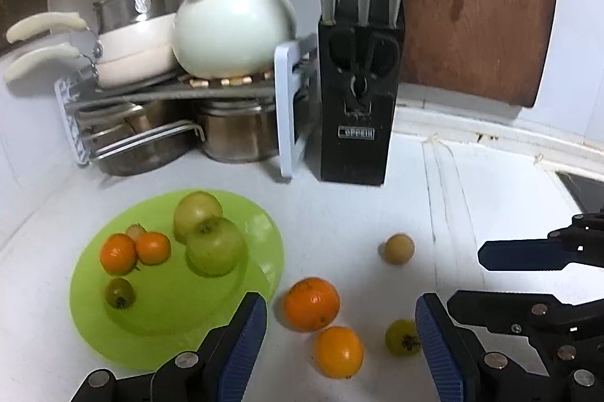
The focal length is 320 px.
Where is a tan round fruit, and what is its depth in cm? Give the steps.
Position in the image: (399, 248)
Opposite edges: (383, 260), (412, 240)
Size in the image = sqrt((412 - 383)^2 + (260 - 240)^2) = 35 px
Real size: about 3.3 cm
Depth = focal length * real size / size in the image = 320 * 3.3 / 35 = 30.2 cm
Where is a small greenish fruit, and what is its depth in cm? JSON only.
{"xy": [119, 293], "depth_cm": 21.6}
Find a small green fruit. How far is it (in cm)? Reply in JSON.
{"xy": [402, 338], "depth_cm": 21.0}
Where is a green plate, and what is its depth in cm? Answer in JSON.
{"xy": [180, 306], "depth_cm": 23.8}
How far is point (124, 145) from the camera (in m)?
0.332
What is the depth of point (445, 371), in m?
0.080
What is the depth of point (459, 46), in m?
0.407
